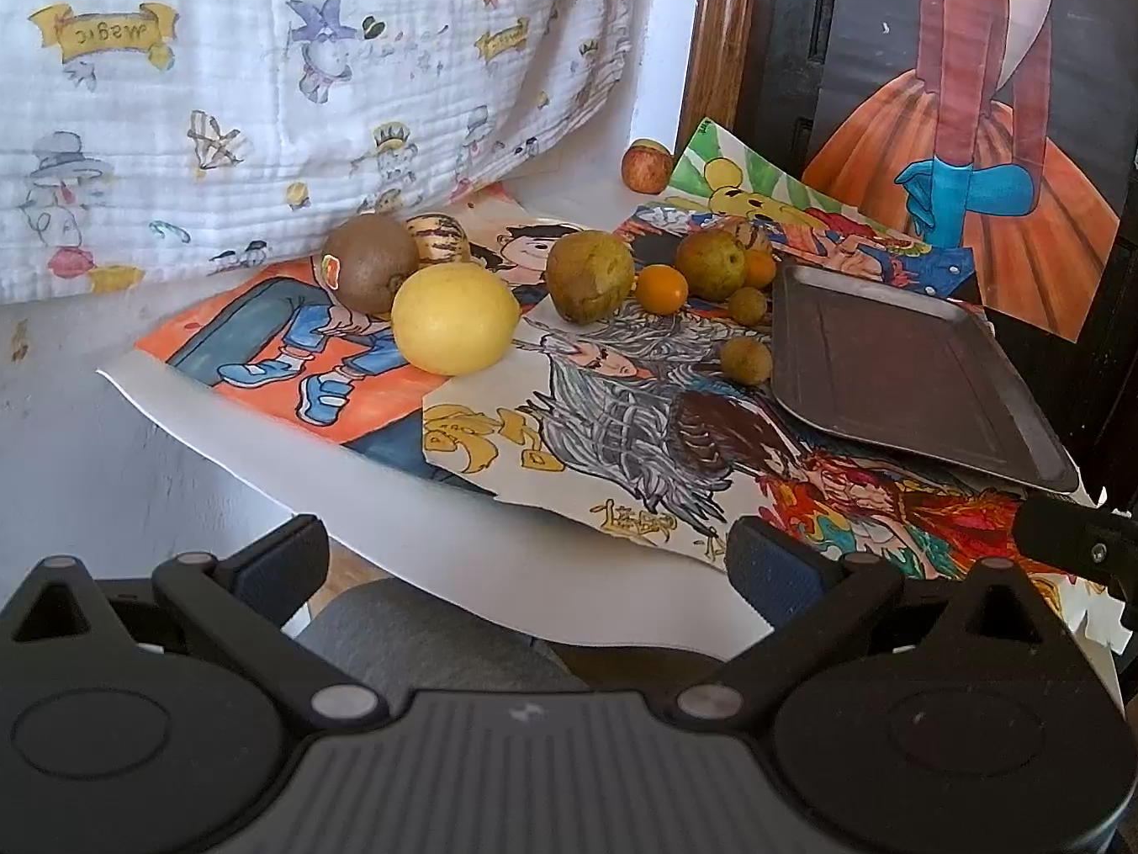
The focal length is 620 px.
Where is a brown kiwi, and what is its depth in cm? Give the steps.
Pixel: (370, 254)
Edges: (340, 302), (395, 219)
Span in pixels = sqrt((395 - 340)**2 + (302 - 219)**2) = 100 px
True span ~ 5.7 cm
Depth = focal length * true span / span in pixels = 620 * 5.7 / 100 = 35.3 cm
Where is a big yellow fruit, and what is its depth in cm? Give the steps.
Pixel: (454, 315)
Edges: (391, 319), (518, 319)
Span in pixels = 518 - 391 = 127 px
True span ~ 6.0 cm
Depth = focal length * true span / span in pixels = 620 * 6.0 / 127 = 29.3 cm
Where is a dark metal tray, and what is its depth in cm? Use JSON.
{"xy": [880, 364], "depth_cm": 38.5}
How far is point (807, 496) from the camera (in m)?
0.252
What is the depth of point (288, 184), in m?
0.312
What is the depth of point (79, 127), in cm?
20.0
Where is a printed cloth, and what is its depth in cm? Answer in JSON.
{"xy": [150, 34], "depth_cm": 20.9}
